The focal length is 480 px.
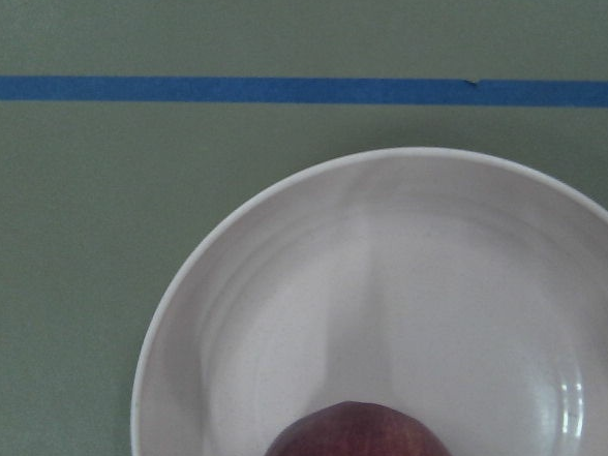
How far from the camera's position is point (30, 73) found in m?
0.198

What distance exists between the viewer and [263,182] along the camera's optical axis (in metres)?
0.193

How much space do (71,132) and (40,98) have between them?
1.9 centimetres

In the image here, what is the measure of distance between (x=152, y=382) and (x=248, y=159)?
0.091 m

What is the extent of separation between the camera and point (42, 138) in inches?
7.82

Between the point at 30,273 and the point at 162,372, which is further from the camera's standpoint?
the point at 30,273

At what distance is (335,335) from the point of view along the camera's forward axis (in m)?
0.189

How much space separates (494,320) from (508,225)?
37 mm

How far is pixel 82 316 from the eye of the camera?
20.2 centimetres

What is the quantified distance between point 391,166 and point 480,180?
3.1 centimetres

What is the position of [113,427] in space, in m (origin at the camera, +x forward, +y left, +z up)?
(0.203, 0.081, -0.084)

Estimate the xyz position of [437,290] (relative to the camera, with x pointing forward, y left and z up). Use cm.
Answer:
(18.5, -5.2, -2.4)

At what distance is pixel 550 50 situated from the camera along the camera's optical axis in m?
0.182

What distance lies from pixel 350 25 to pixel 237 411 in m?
0.159

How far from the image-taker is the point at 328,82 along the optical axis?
0.189 m

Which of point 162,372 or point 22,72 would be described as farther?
point 22,72

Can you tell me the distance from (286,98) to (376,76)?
0.036 metres

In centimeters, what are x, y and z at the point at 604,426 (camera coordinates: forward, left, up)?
(17.9, -11.3, -7.5)

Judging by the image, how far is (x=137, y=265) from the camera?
199mm

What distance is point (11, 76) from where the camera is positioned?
0.198 metres
